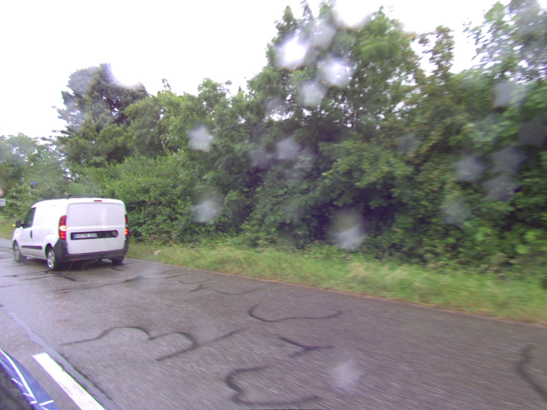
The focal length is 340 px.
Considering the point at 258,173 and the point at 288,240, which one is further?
the point at 258,173

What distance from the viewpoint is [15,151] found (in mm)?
57723

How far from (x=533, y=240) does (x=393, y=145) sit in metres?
3.49

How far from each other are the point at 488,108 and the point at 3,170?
5602 centimetres

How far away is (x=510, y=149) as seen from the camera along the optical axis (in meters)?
7.18

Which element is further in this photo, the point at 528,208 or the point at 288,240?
the point at 288,240

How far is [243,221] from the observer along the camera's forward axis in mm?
9622

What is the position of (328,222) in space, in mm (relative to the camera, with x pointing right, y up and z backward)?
(1668, -511, -10269)

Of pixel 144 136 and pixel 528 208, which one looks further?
pixel 144 136

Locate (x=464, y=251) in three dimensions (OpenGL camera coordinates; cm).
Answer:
(393, -94, -684)

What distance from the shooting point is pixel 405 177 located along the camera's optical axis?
23.8ft

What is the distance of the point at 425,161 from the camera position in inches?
295

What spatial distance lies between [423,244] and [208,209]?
6.34 m

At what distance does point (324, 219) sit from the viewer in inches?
407

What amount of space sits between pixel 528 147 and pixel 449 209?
6.74 feet

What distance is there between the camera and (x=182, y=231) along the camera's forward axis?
34.8 ft

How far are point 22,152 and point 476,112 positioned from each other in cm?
6890

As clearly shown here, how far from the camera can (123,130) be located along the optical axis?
22925 mm

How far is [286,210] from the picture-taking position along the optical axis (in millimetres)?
9154

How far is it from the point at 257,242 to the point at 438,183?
4891 millimetres

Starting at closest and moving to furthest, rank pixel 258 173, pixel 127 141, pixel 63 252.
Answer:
pixel 63 252, pixel 258 173, pixel 127 141

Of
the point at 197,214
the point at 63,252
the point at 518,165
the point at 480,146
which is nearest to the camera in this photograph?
the point at 518,165

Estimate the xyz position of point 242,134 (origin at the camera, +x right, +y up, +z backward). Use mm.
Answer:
(-895, 1960, -9847)
